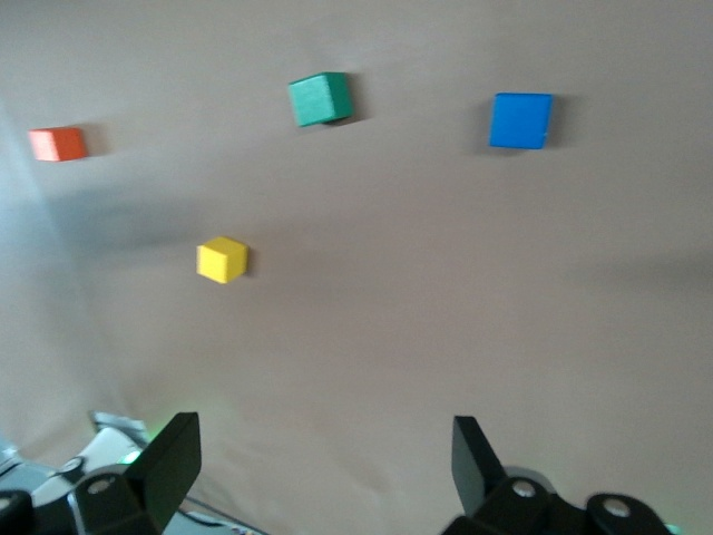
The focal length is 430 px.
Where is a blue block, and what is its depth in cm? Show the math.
Position in the image: (520, 114)
Opposite edges: (493, 117), (548, 122)
Span in pixels = √((548 - 493)² + (122 - 117)²) = 55 px
Actual span ≈ 5.1 cm
Depth = focal length × actual span / span in pixels = 430 × 5.1 / 55 = 39.9 cm
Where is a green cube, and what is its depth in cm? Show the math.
Position in the image: (320, 97)
Opposite edges: (292, 104), (348, 92)
Span in pixels = √((348 - 292)² + (104 - 92)²) = 57 px
Actual span ≈ 6.7 cm
Depth = focal length × actual span / span in pixels = 430 × 6.7 / 57 = 50.5 cm
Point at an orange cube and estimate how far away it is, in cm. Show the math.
Position in the image: (52, 144)
Opposite edges: (56, 128), (59, 161)
Span in pixels = √((59 - 56)² + (161 - 128)²) = 33 px
Actual span ≈ 5.1 cm
Depth = focal length × actual span / span in pixels = 430 × 5.1 / 33 = 66.5 cm
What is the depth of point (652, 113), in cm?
40.1
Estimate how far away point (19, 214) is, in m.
0.88
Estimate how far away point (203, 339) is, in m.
0.79
